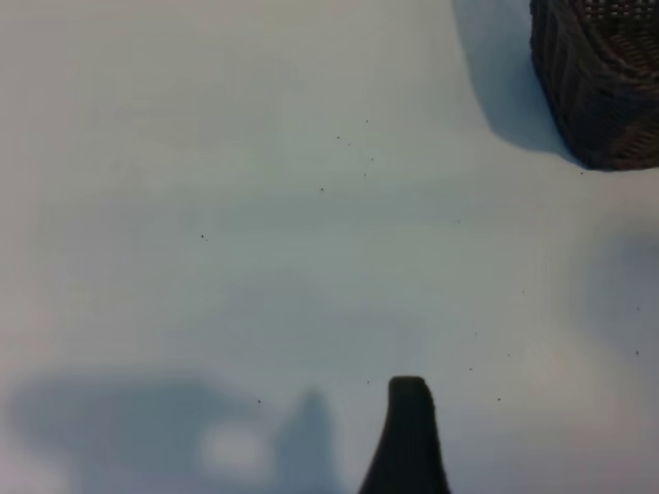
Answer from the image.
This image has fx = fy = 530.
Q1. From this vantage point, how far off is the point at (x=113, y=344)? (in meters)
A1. Roughly 0.260 meters.

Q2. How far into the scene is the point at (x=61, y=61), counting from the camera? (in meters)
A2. Maybe 0.337 meters.

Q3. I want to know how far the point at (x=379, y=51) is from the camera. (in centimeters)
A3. 35.6 centimeters.

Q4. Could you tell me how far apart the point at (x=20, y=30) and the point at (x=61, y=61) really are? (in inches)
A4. Roughly 1.6 inches.

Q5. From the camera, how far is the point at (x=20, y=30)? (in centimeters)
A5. Somewhere near 34.7 centimeters.

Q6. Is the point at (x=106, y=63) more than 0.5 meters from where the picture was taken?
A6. no

